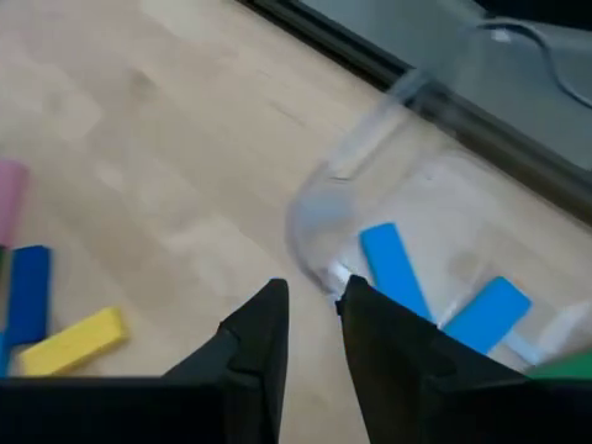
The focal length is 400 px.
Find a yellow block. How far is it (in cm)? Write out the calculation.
Position in the image: (88, 338)
Endpoints: (64, 329), (82, 363)
Size in pixels = √((82 − 64)² + (363 − 329)²) = 38 px
True size ≈ 2.7 cm
Depth = focal length × true size ÷ size in pixels = 400 × 2.7 ÷ 38 = 28.4 cm
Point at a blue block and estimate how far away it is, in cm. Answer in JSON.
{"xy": [480, 326], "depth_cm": 23.6}
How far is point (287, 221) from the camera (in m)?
0.296
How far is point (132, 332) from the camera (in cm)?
28.6
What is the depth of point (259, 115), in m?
0.329
